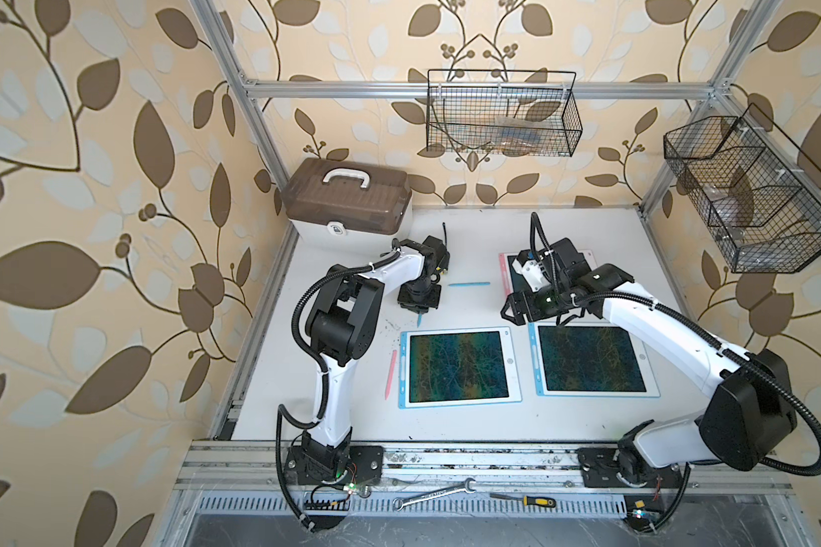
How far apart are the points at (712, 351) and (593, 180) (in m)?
0.808
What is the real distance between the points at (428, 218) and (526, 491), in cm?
80.4
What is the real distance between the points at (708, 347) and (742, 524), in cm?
51.9
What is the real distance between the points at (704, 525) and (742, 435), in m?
0.445
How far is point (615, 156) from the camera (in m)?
1.108
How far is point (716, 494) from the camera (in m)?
0.738
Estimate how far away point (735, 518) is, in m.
0.704
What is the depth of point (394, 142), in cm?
106.6
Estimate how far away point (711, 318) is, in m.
0.980
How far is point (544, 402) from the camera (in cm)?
85.3
